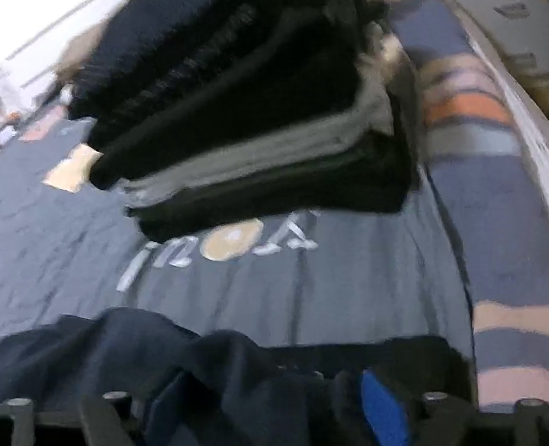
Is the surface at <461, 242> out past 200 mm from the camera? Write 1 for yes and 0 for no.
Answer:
1
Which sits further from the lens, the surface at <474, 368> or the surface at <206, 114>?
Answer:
surface at <206, 114>
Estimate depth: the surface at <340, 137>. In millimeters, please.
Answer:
347
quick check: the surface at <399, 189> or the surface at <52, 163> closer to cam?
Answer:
surface at <399, 189>
